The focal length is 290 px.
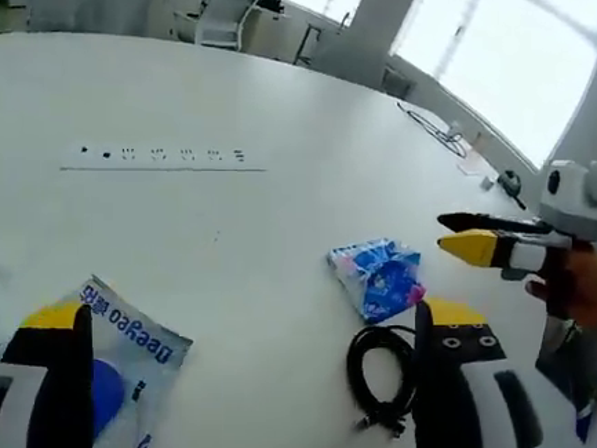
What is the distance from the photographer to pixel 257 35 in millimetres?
2660

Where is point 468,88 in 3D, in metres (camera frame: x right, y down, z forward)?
(1.451, -1.018, 1.907)

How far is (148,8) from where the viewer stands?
2.188ft

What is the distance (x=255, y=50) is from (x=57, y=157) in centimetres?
314.4

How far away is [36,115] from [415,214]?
693mm

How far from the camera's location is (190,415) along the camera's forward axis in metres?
0.178

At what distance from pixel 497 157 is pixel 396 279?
82.01 inches

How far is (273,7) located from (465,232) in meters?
3.560

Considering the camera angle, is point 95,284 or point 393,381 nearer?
point 95,284

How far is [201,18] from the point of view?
69.25 inches

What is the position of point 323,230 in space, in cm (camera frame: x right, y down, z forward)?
(3.4, 1.0, 39.4)

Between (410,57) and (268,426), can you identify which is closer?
(268,426)

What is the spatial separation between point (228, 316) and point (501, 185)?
1506 millimetres

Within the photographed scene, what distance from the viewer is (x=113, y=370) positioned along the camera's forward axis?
16.4 centimetres

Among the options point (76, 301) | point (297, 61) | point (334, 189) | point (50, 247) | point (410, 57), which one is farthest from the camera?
point (297, 61)

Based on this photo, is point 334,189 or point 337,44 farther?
point 337,44

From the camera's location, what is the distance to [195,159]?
0.376 meters

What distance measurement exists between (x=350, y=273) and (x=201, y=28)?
2336 mm

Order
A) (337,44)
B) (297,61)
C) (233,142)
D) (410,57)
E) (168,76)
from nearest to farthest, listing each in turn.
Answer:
(233,142) < (168,76) < (337,44) < (410,57) < (297,61)

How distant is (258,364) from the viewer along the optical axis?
0.235m

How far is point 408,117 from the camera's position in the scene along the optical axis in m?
1.191

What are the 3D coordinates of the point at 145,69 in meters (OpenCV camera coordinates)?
(-0.327, -0.330, 0.499)

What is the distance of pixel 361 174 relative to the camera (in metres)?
0.564
